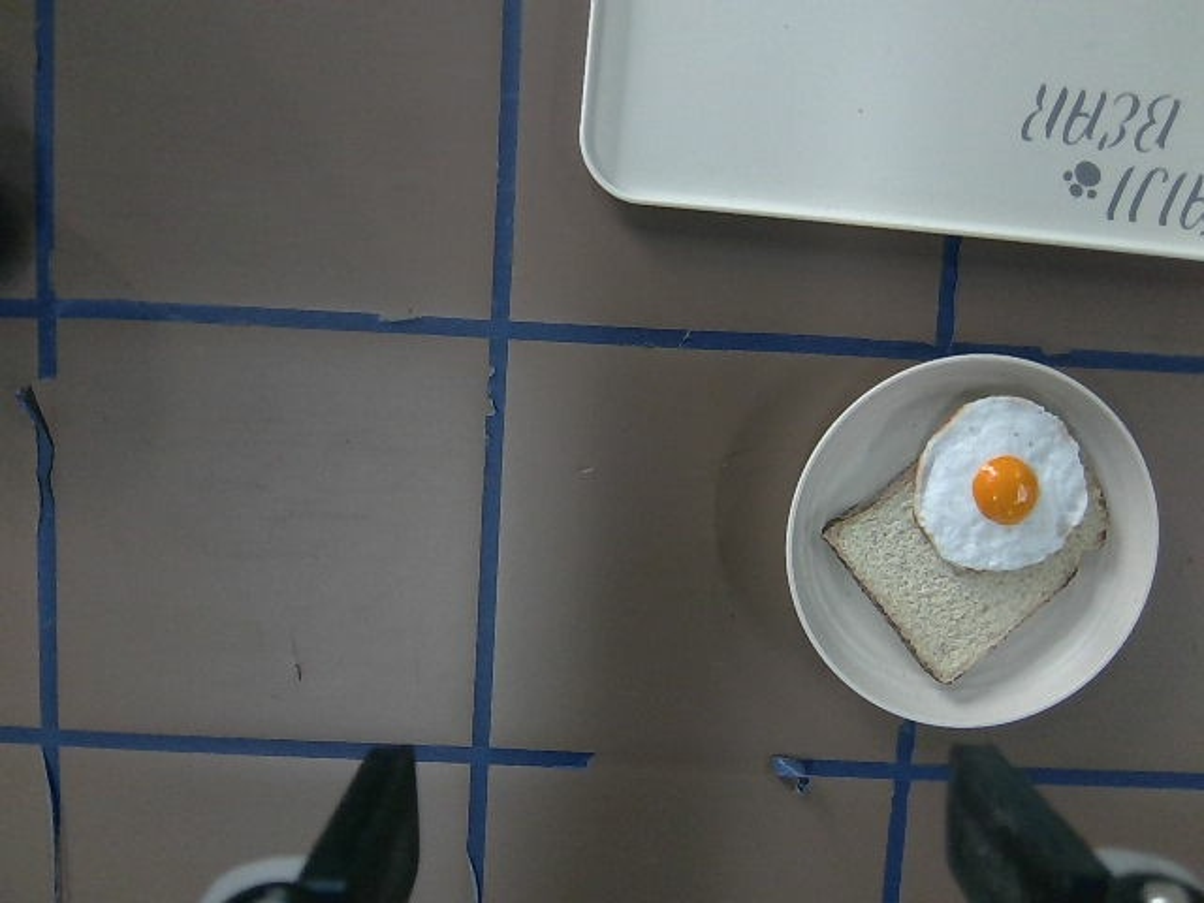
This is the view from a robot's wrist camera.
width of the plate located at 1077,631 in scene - 7.8 inches
